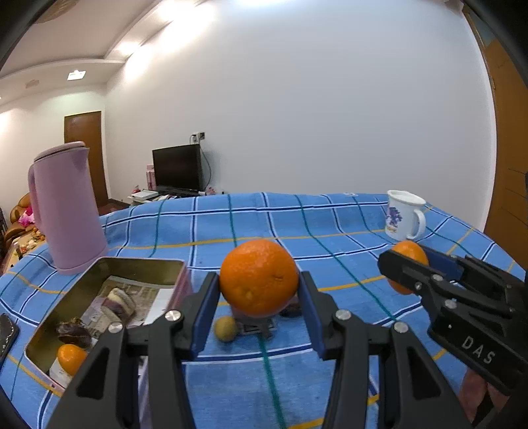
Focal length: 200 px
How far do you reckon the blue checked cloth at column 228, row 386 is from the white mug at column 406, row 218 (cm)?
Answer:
My estimate is 43.4 centimetres.
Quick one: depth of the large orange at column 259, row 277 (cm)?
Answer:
About 10.2 centimetres.
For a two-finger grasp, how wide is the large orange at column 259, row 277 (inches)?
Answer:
Maybe 1.7 inches.
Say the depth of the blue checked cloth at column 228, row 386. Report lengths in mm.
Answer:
I'd say 130 millimetres.
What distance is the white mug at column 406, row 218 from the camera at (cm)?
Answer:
Its depth is about 34.9 centimetres.
